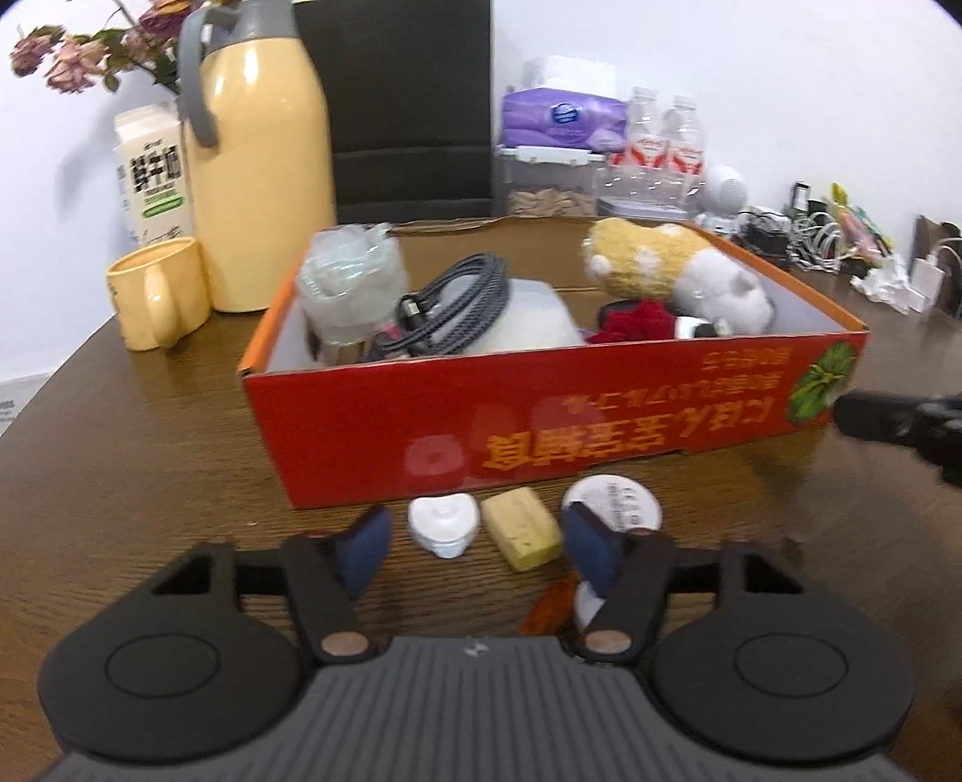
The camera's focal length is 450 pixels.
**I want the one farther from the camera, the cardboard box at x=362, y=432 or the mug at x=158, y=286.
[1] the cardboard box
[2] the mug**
[2]

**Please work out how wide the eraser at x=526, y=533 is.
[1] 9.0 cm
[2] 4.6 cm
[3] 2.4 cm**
[3]

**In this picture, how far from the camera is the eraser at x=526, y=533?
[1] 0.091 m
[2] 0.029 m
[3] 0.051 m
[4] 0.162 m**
[4]

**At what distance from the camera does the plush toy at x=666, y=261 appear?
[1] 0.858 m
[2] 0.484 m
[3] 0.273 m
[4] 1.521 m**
[3]

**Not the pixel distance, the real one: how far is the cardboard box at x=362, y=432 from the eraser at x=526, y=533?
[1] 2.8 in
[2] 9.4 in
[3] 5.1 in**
[1]

